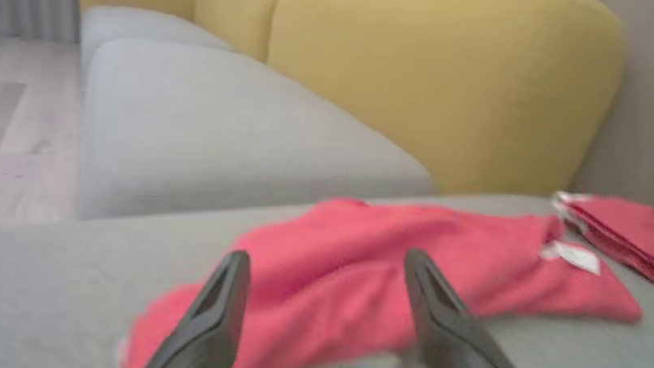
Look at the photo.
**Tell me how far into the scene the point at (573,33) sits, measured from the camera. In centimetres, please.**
66.7 cm or so.

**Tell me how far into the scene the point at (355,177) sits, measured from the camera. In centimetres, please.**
62.2 cm or so.

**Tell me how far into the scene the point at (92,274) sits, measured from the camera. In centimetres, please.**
23.7 cm or so.

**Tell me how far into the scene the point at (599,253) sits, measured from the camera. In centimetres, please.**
42.0 cm or so.

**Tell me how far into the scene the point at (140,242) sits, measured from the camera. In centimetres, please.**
28.1 cm or so.

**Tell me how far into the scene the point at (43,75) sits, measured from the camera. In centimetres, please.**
201.2 cm or so.

